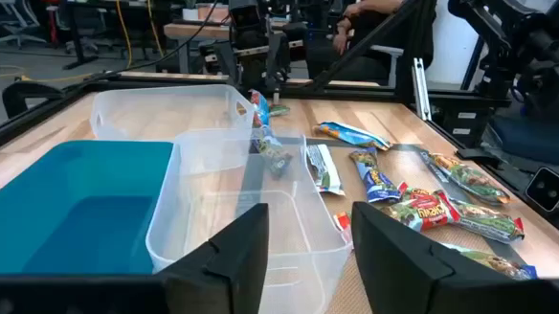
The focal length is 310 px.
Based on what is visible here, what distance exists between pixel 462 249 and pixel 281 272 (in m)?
0.205

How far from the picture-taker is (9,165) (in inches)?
16.11

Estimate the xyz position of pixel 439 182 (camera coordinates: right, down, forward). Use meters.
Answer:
(0.229, 0.036, 0.436)

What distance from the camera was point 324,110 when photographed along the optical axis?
669mm

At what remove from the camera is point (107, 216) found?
332 millimetres

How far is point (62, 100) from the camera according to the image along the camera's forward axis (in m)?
0.607

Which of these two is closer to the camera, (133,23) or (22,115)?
(22,115)

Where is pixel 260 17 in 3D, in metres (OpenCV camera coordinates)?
(-0.030, -0.229, 0.515)

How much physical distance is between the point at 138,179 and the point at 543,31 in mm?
850

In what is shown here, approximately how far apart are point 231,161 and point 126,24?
4027mm

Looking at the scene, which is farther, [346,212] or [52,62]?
[52,62]

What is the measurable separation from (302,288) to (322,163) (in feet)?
0.751

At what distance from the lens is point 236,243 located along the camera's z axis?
73mm

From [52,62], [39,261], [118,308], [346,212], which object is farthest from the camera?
[52,62]

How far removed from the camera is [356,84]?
0.822m

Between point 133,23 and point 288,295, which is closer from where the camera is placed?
point 288,295

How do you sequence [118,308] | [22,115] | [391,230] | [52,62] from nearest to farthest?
[118,308]
[391,230]
[22,115]
[52,62]

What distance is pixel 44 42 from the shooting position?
406.2 centimetres

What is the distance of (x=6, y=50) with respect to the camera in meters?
3.979

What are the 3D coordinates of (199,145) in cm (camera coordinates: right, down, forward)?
(-9.3, -1.4, 36.3)

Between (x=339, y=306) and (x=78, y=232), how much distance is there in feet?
0.859

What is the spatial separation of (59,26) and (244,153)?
4746 millimetres

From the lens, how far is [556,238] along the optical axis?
0.341 meters
